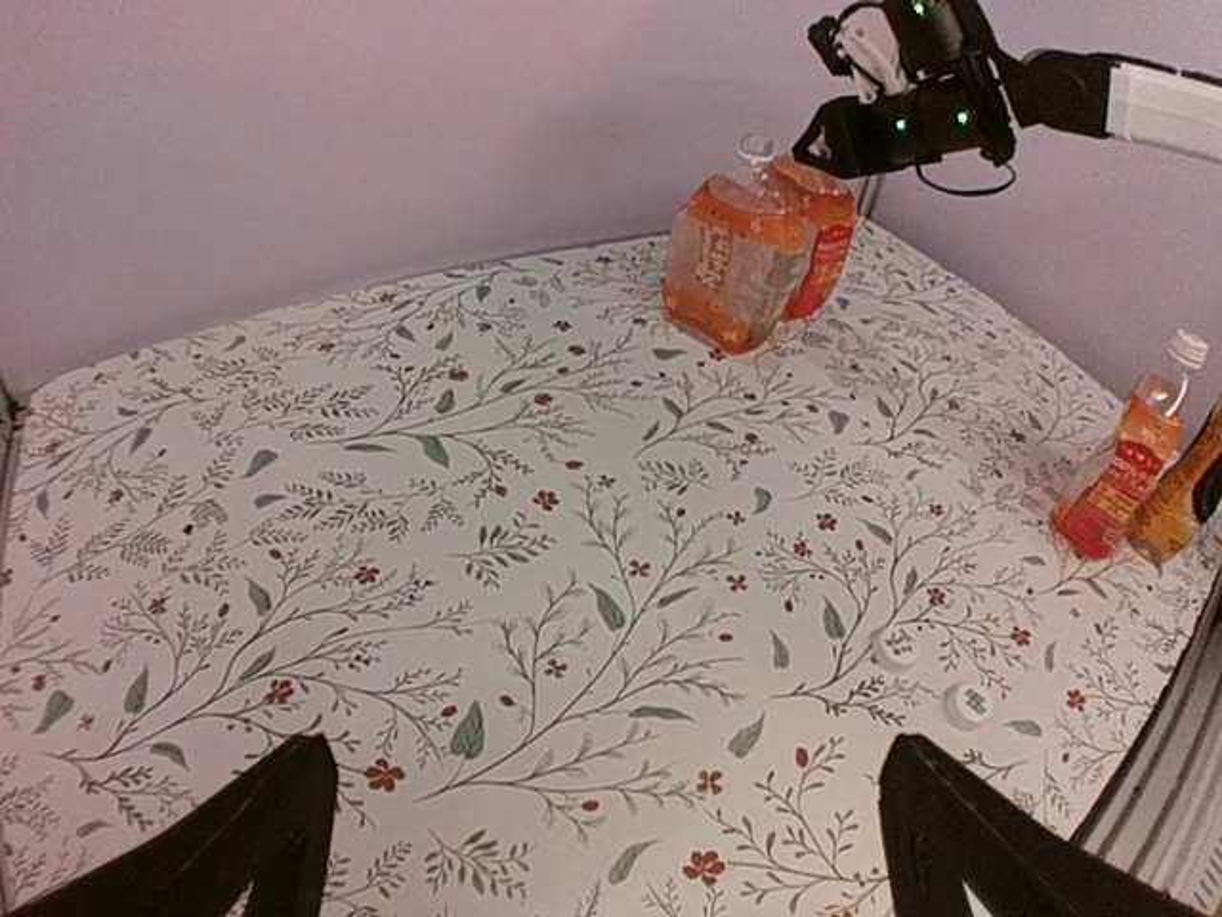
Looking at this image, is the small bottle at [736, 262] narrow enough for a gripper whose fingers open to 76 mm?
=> No.
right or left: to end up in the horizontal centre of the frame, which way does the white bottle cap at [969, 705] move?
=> left
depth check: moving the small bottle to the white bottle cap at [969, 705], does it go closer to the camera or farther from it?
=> closer
